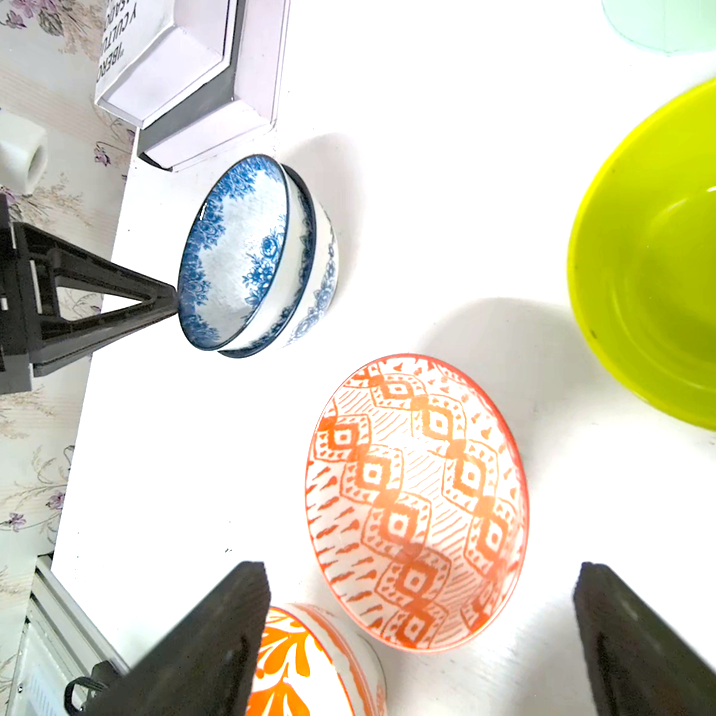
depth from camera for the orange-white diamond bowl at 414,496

8.7 inches

